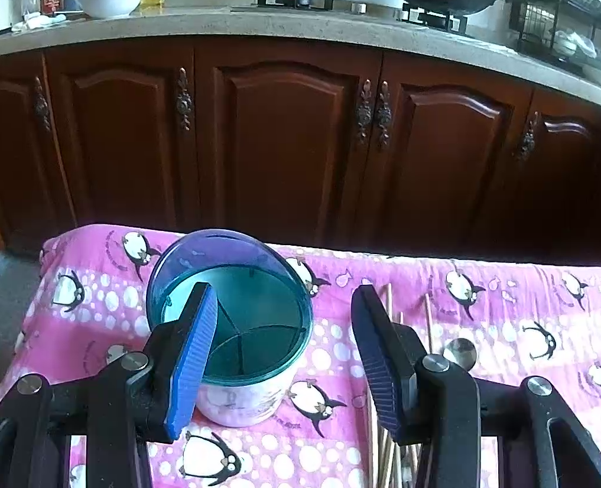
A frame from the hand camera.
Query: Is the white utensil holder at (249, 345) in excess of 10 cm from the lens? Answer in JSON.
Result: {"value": true}
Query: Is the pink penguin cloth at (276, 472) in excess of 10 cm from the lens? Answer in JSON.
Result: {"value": true}
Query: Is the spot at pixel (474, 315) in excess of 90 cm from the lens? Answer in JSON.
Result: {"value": false}
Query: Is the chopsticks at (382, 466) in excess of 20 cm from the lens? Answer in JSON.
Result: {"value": true}
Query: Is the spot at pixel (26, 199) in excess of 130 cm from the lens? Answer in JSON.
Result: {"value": false}
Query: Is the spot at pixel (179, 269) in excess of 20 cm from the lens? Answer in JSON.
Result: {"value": true}
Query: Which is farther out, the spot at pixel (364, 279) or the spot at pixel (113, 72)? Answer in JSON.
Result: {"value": "spot at pixel (113, 72)"}
